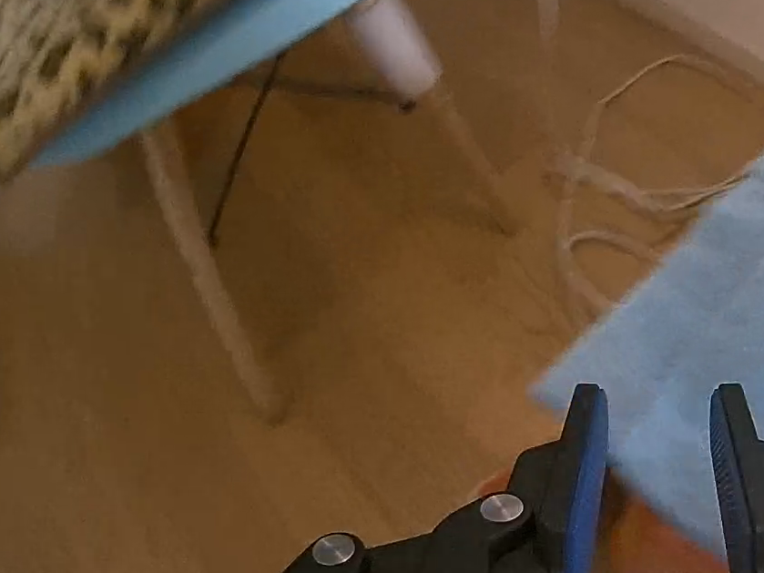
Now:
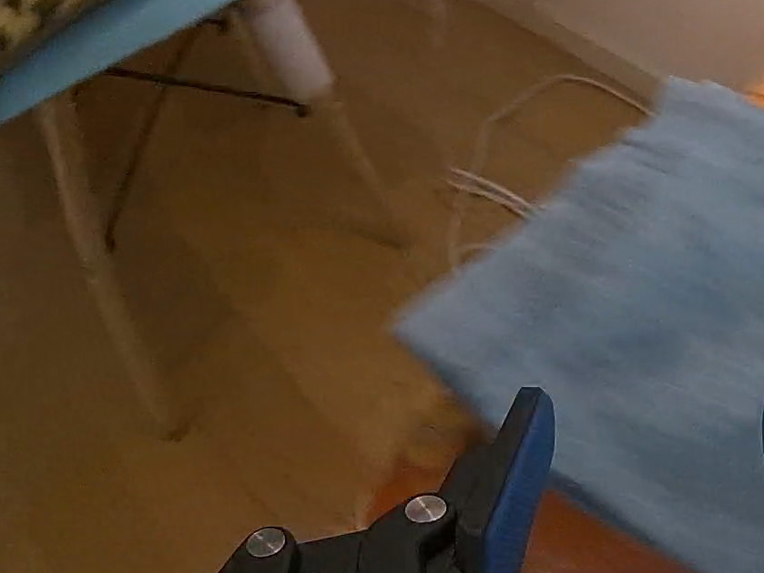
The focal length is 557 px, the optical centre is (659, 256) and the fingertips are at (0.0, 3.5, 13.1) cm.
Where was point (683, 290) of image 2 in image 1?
out of view
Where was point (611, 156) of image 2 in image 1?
[742, 193]
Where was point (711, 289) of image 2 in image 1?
out of view
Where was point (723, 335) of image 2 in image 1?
out of view
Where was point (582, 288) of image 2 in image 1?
[717, 338]
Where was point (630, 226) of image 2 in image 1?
[761, 269]
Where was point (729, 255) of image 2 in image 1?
out of view
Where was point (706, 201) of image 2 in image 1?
out of view
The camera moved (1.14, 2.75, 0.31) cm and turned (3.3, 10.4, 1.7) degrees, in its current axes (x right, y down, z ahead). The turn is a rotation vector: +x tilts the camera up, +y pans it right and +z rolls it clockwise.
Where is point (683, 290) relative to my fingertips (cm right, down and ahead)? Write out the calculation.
In image 1: out of view, so can't triangulate
Depth by eye ≈ 19.3 cm
Right of the camera = (x - centre x) × depth / focal length = (683 - 659) × 19.3 / 557 = 0.8 cm
Down from the camera = (y - centre y) × depth / focal length = (290 - 256) × 19.3 / 557 = 1.2 cm
Offset = (right, down, depth) - fingertips = (0.8, 1.2, 19.3) - (0.0, 3.5, 13.1) = (0.8, -2.3, 6.2) cm
Between the fingers? no
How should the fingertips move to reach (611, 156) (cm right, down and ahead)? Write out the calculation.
In image 1: (742, 193)
Lens distortion: small
Without the rotation = (742, 193) rotated by (-3.3, -10.4, -1.7) degrees = (639, 225)
Disparity in y = 225 - 156 = 69 px
Pixels from centre = 225 - 256 = -31 px
Depth = (focal length × move down - pixels from centre × move ahead) / disparity = (557 × 2.75 - (-31) × 0.31) / 69 = (1531.75 - (-9.61)) / 69 = 1541.36 / 69 = 22.3 cm
Right of the camera = (x - centre x) × depth / focal length = (611 - 659) × 22.3 / 557 = -1.9 cm
Down from the camera = (y - centre y) × depth / focal length = (156 - 256) × 22.3 / 557 = -4.0 cm
Offset = (right, down, depth) - fingertips = (-1.9, -4.0, 22.3) - (0.0, 3.5, 13.1) = (-1.9, -7.5, 9.2) cm
Between the fingers? no
